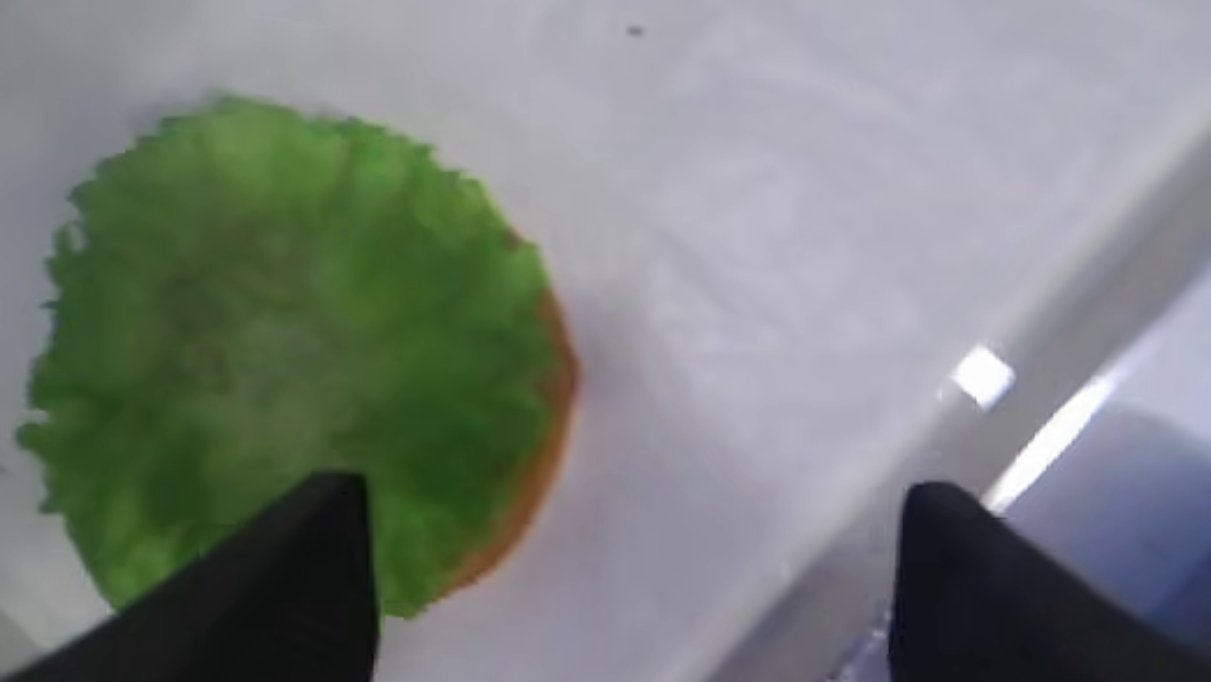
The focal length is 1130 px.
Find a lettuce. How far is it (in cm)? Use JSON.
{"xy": [291, 298], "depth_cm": 24.0}
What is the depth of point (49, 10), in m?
0.265
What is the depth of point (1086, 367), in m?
0.245
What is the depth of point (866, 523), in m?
0.246
